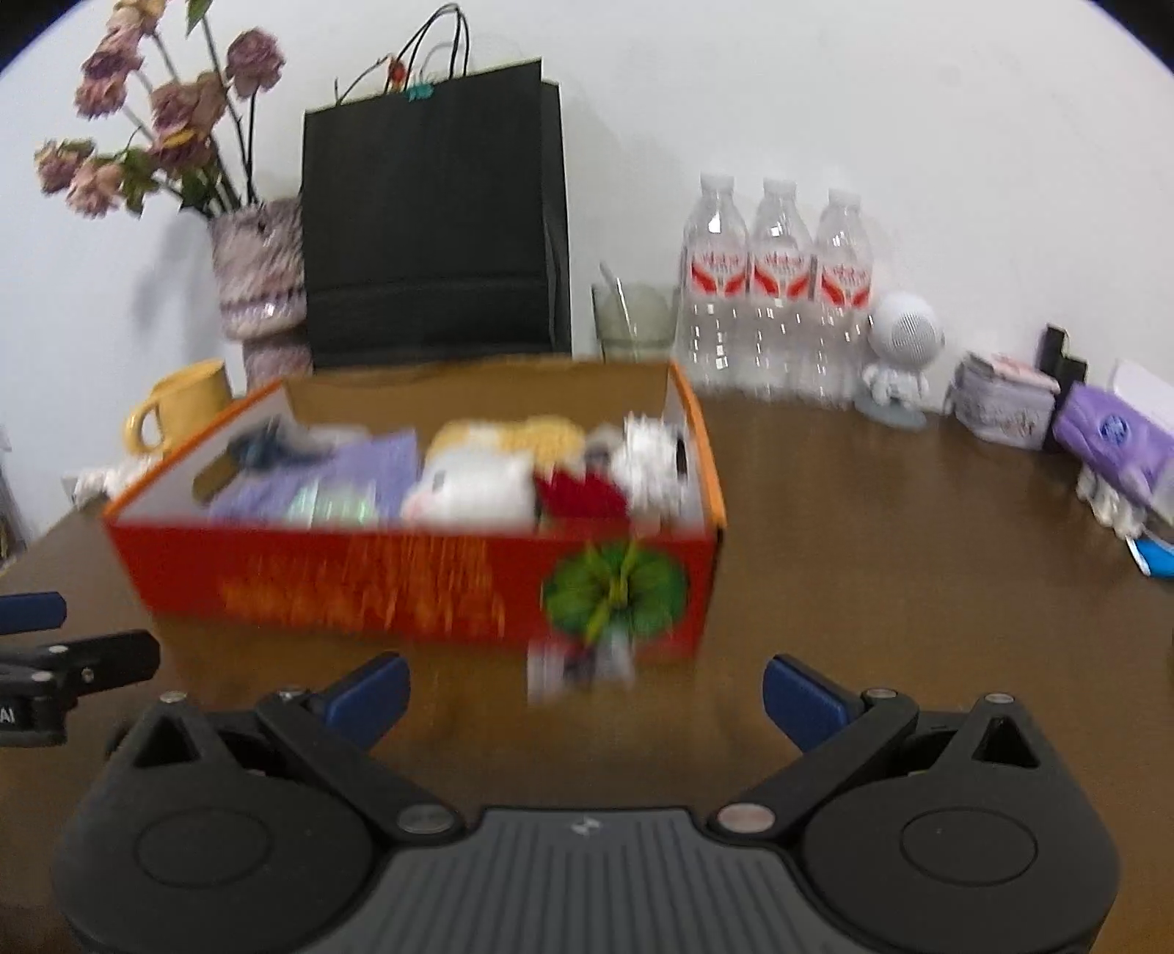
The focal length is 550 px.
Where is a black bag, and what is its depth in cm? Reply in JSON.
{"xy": [434, 194], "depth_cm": 39.8}
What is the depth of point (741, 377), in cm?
52.6
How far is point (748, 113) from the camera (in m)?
0.405
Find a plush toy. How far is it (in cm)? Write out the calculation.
Position in the image: (470, 485)
Endpoints: (415, 484), (534, 488)
Span in the image = sqrt((534 - 415)^2 + (488 - 484)^2) = 119 px
Physical span ≈ 5.6 cm
Distance from the camera = focal length * physical span / span in the image = 550 * 5.6 / 119 = 25.9 cm
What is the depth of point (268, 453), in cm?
27.4
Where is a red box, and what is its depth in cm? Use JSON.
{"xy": [486, 588], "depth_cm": 21.4}
